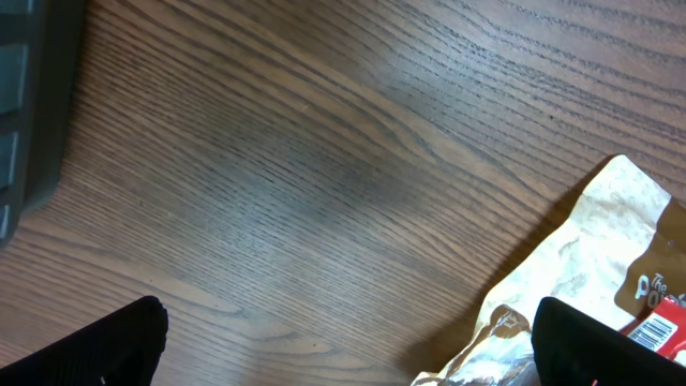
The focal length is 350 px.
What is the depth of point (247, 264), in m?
0.217
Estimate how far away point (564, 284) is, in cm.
18.9
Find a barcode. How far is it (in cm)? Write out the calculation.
Position in the image: (656, 330)
Opposite edges: (643, 323), (665, 342)
Apparent span = √((665 − 643)² + (342 − 323)²) = 29 px
True span ≈ 1.5 cm
Distance = focal length × true span / apparent span = 350 × 1.5 / 29 = 18.1 cm
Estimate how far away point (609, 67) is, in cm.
16.4
